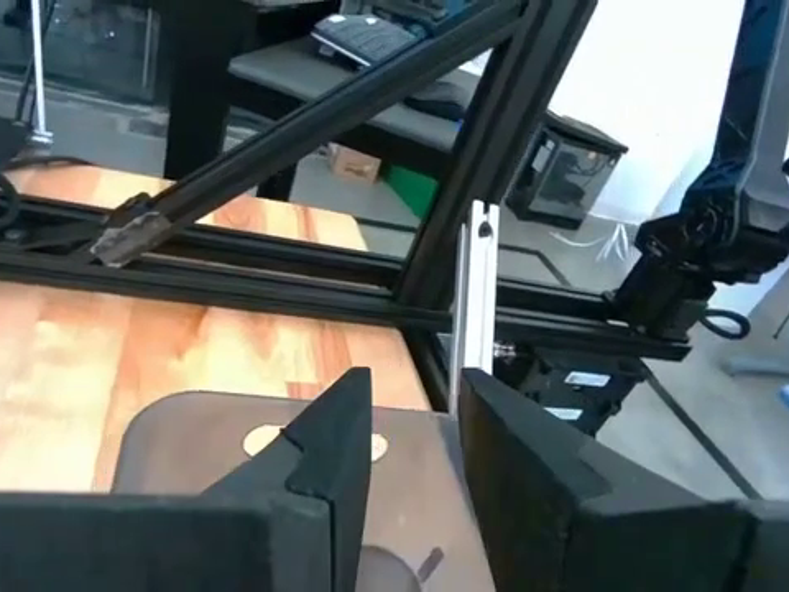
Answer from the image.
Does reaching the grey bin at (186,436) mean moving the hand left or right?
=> left
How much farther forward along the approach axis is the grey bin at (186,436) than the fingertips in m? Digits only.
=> 0.048
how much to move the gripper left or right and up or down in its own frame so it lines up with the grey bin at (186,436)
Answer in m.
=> 0.066 to the left, 0.044 down
